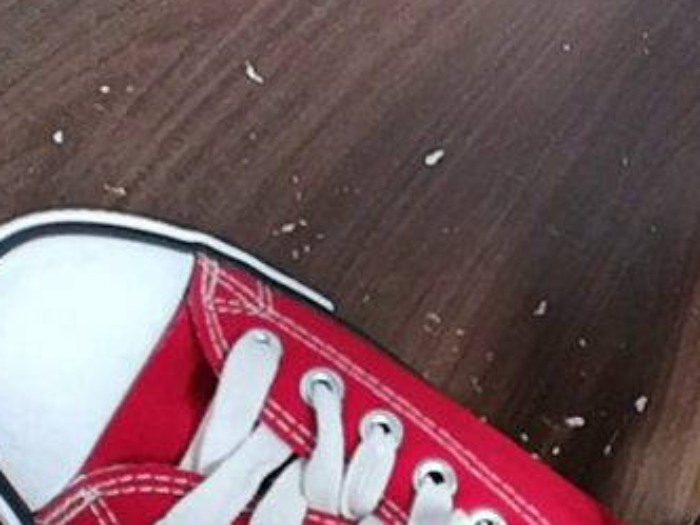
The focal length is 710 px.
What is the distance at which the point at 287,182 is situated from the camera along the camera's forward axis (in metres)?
0.220

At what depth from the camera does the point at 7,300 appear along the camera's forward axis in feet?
0.443

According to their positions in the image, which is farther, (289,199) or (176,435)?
(289,199)

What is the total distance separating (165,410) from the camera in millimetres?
144

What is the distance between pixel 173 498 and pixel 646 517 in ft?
0.565

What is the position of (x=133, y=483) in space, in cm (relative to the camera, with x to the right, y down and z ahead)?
(-4.4, 4.2, 13.2)

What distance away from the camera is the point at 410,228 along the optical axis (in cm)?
23.1

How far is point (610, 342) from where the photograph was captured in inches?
9.66

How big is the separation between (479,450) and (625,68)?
0.733ft

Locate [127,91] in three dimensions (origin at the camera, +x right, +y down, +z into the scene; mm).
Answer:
(-70, -53, 211)

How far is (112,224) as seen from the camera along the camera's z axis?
0.510 feet

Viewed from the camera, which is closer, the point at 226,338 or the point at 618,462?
the point at 226,338

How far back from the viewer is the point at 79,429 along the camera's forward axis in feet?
0.435

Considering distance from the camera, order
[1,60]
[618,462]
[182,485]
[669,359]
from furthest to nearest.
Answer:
[669,359]
[618,462]
[1,60]
[182,485]

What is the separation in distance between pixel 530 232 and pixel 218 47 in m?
0.127

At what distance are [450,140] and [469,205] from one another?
2.6 cm

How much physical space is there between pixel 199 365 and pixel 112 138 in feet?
0.291

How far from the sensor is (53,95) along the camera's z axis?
202 millimetres

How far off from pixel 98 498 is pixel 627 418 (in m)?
0.184

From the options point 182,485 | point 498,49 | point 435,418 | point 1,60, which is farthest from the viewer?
point 498,49

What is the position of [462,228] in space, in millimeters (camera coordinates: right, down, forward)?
(38, -12, 238)

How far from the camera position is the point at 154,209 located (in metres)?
0.202

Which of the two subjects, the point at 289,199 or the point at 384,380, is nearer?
the point at 384,380
